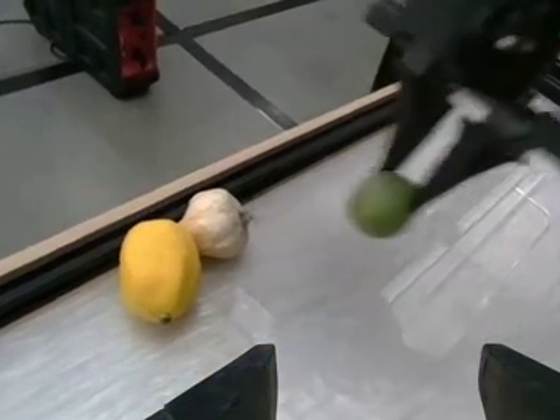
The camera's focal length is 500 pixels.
For this image, determine the depth of the green fruit located at 381,207. A rough figure will do. -> 12 in.
Determine whether the yellow fruit located at 161,260 is wider than 2.7 in. -> No.
